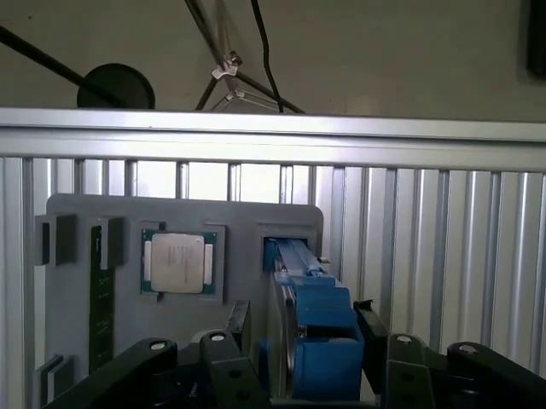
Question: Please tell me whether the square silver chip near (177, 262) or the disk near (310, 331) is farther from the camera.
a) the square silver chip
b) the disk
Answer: a) the square silver chip

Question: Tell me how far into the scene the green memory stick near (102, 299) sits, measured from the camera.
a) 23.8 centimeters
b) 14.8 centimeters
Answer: a) 23.8 centimeters

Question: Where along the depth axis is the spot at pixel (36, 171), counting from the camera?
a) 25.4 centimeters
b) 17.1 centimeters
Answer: a) 25.4 centimeters

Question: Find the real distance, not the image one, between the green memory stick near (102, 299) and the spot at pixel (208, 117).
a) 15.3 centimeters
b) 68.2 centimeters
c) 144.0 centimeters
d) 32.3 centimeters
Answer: a) 15.3 centimeters

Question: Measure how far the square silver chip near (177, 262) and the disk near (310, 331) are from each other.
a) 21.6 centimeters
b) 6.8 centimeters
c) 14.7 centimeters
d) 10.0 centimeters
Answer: c) 14.7 centimeters

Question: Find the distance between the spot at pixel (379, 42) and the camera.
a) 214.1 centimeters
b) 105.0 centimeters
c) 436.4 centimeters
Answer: b) 105.0 centimeters

